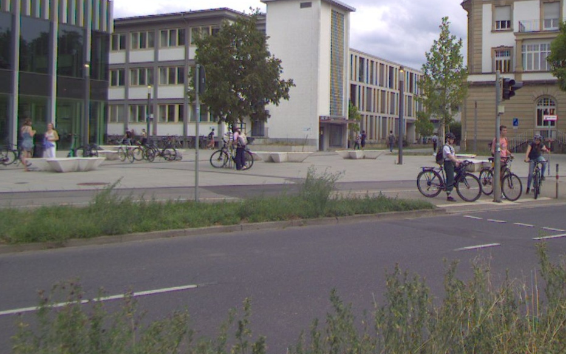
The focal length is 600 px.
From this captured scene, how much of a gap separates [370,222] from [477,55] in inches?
1902

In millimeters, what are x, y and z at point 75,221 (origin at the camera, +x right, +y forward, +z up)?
(-3057, 9490, -624)

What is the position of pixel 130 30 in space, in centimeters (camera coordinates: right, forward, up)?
(-1387, 5660, 1312)

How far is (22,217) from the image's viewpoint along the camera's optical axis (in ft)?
33.1

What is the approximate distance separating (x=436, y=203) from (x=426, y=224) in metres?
2.69

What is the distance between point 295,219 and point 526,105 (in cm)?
4395

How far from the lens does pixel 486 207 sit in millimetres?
12684

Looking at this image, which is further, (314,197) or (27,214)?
(314,197)

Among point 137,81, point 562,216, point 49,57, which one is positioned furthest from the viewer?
point 137,81

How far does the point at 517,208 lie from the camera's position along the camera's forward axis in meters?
12.7

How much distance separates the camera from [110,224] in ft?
31.8

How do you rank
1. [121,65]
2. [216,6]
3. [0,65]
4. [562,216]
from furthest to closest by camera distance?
[121,65] → [216,6] → [0,65] → [562,216]

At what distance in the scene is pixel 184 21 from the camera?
52354 mm

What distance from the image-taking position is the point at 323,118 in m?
52.6

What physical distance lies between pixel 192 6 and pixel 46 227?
145ft

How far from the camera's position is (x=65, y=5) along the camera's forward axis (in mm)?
39734

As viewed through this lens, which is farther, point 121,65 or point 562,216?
point 121,65

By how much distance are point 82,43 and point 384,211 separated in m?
34.0

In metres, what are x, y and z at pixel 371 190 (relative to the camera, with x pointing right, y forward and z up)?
(2.34, 15.53, -0.34)

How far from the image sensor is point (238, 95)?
22.7 metres

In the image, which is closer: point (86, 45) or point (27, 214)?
point (27, 214)

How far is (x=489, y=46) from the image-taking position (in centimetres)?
5383

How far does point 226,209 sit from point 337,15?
46.1 metres
